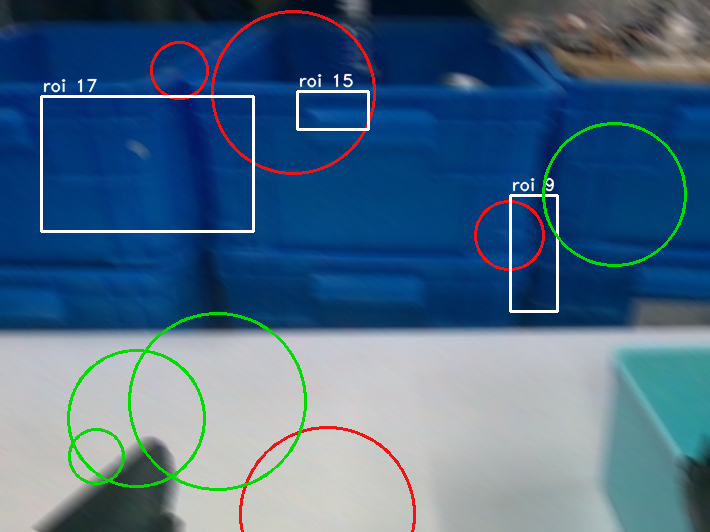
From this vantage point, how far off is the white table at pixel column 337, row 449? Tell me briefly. 450 millimetres or so.
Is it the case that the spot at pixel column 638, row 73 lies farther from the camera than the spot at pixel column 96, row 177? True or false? true
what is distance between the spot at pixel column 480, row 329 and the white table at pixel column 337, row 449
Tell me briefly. Best guess: 245 millimetres.
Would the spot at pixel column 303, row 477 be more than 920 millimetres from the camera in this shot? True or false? false
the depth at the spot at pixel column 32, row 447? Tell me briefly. 461 millimetres from the camera.
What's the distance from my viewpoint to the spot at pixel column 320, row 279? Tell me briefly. About 610 millimetres from the camera.
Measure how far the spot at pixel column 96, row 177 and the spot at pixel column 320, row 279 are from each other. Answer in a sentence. It comes to 212 millimetres.
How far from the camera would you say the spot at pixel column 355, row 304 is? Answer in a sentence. The spot at pixel column 355, row 304 sits about 632 millimetres away.
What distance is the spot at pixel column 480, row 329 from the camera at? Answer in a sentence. Its depth is about 639 millimetres.
